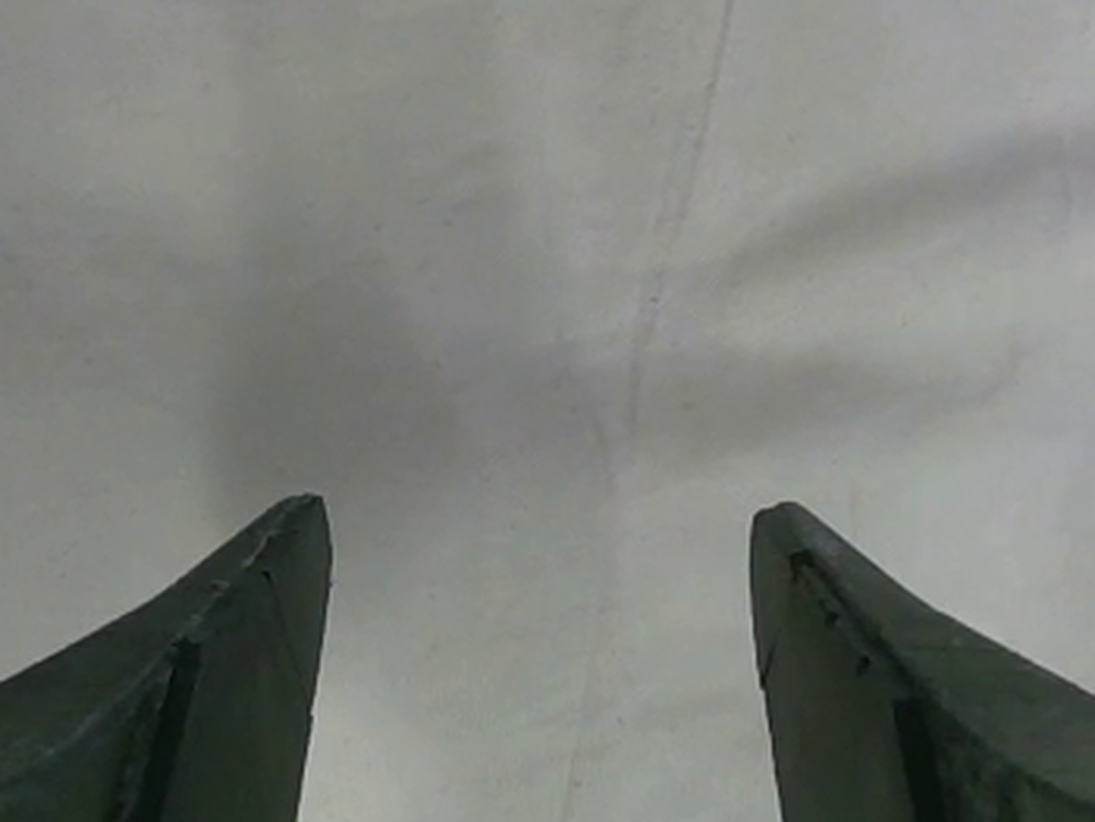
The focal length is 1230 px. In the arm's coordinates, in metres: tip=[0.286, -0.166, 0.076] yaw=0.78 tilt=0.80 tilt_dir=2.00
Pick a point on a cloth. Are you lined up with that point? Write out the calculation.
Cloth: pixel (528, 92)
Going straight down, the gripper lands at: (425, 449)
Offset right in the image ≈ 0.017 m
Offset up in the image ≈ 0.059 m
Image right, in the arm's axes = (cos(yaw), sin(yaw)) = (cos(0.78), sin(0.78)) = (0.711, 0.703)
Image up, in the arm's axes = (-sin(yaw), cos(yaw)) = (-0.703, 0.711)
Move = offset right · image right + offset up · image up = 0.017 · (0.711, 0.703) + 0.059 · (-0.703, 0.711) = (-0.029, 0.054) m
Target = tip + move = (0.286, -0.166) + (-0.029, 0.054) = (0.257, -0.112) m
Length of the move = √((-0.029)² + 0.054²) = 0.061 m
Lined up (within 0.02 m)? 0.061 ≥ 0.02, so no
